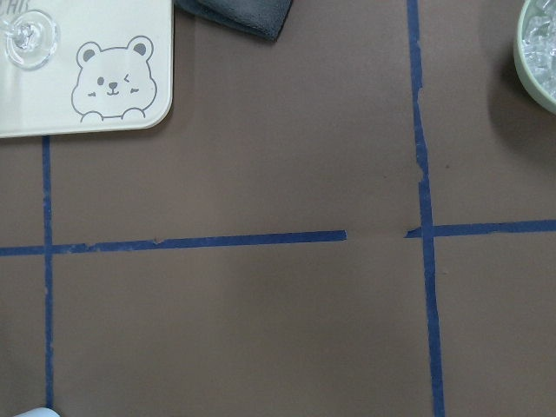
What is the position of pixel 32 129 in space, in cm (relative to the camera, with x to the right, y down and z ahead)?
(-27.8, -8.8, 45.2)

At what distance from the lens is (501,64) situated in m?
0.36

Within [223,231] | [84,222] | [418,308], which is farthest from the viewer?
[84,222]

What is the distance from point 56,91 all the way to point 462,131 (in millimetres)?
430

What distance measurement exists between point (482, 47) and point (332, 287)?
25.8 cm

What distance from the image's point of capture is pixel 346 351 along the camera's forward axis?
1.221 feet

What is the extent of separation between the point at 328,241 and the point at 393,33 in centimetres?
20.6

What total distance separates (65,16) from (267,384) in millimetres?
456

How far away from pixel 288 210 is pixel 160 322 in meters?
0.18

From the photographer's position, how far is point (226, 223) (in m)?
0.40

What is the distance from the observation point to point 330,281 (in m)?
0.38

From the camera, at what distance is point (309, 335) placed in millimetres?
380

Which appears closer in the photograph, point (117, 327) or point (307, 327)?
point (307, 327)

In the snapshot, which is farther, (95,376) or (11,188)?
(11,188)

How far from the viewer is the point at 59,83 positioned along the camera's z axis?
450 millimetres

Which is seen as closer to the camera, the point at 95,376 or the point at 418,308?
the point at 418,308

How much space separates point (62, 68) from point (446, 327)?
0.48m

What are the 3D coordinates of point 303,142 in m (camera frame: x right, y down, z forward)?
(0.024, -0.064, 0.392)

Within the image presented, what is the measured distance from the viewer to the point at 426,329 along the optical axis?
1.177 ft

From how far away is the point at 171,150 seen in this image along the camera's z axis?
42.0cm

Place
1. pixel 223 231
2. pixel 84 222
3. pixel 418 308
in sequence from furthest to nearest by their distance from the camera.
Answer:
pixel 84 222 > pixel 223 231 > pixel 418 308

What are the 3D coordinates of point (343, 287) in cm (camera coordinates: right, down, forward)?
(6.0, 7.5, 37.6)

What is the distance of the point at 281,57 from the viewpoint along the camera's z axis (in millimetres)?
402
